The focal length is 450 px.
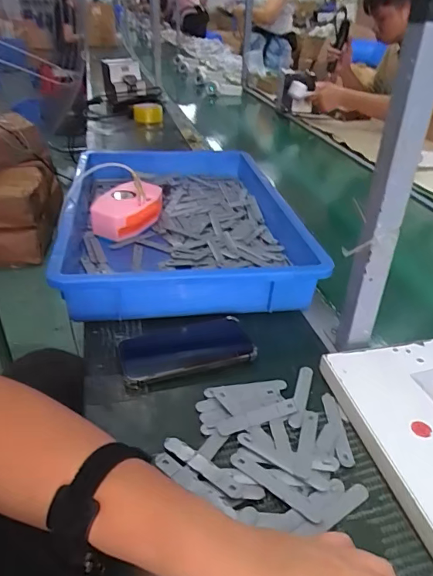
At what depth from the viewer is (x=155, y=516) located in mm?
306

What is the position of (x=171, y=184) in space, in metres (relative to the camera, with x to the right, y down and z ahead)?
(-0.098, -0.224, 0.975)

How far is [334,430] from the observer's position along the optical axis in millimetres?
462

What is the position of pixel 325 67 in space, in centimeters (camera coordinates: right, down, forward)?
(43.3, -88.0, 179.2)

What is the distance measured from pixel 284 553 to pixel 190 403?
0.727ft

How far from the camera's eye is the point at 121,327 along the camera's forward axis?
60.3cm

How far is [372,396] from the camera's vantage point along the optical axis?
1.575 feet

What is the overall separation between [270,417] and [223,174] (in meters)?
0.687

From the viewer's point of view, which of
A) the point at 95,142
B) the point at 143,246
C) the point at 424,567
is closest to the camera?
the point at 424,567

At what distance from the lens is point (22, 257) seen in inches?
81.48

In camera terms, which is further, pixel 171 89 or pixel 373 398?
pixel 171 89

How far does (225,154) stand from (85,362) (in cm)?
62.7

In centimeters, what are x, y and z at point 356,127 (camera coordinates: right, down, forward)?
(51.9, -59.4, 166.3)

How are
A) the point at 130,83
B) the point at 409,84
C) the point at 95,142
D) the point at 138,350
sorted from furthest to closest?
the point at 130,83 → the point at 95,142 → the point at 138,350 → the point at 409,84

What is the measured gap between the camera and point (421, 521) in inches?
14.94

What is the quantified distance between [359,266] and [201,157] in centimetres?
61.3

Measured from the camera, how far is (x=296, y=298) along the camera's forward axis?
633 mm

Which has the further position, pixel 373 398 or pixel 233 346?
pixel 233 346

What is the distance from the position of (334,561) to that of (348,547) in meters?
0.031

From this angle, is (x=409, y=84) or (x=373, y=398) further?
(x=373, y=398)

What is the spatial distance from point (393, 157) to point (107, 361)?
0.388 m

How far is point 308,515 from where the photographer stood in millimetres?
385

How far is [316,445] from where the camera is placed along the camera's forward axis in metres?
0.437
